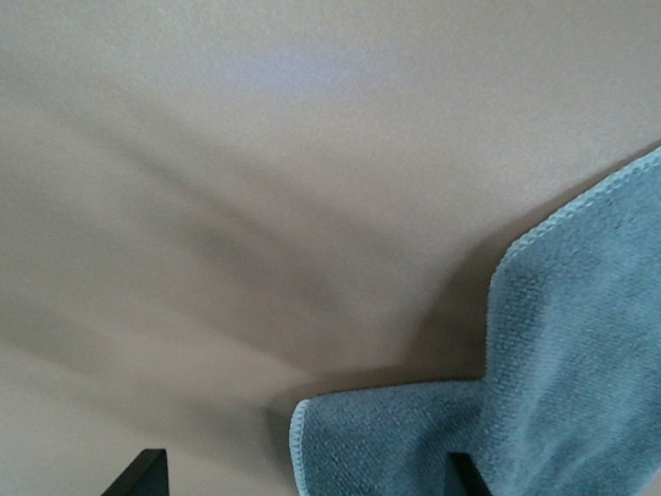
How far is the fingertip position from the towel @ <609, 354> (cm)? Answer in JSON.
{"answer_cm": 12.9}

